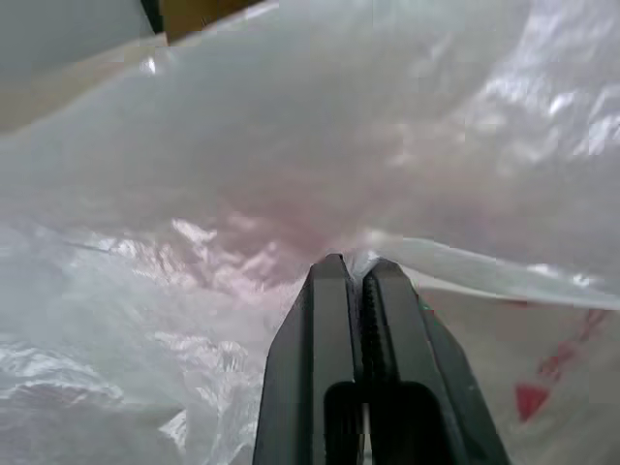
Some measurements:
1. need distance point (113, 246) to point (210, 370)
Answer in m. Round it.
They're about 0.07 meters apart.
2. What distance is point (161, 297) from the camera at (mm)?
That's 135 millimeters.
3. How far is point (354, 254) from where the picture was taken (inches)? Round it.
Estimated at 3 inches.
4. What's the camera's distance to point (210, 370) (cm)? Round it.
Around 11 centimeters.
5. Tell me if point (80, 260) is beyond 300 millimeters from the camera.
no
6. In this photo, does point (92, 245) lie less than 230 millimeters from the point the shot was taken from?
yes
